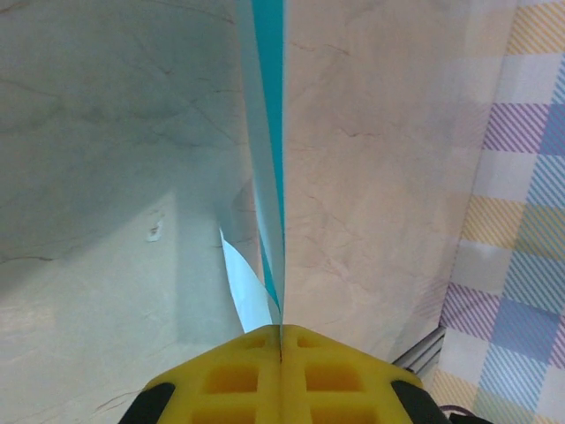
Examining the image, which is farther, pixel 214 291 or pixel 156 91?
pixel 214 291

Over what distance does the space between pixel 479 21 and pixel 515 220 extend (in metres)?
0.362

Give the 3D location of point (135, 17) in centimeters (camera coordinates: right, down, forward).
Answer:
(-4.7, -6.5, 11.5)

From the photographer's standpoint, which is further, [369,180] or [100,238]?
[369,180]

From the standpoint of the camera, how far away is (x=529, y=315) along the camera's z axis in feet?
1.958

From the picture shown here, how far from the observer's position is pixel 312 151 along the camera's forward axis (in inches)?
8.20

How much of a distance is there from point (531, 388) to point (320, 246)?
1.990 feet

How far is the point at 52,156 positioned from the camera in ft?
0.343

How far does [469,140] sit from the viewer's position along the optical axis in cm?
50.8

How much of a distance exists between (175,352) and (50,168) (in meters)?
0.097

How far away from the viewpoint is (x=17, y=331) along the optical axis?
0.107 meters

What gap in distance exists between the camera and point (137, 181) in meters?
0.127

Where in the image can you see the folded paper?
(273, 116)

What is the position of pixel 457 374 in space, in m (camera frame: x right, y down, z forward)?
(0.350, 0.314, 0.666)

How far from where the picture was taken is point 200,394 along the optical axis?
6.1 cm

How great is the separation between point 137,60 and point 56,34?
0.081 feet

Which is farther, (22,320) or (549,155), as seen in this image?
(549,155)

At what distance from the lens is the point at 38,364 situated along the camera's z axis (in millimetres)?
114
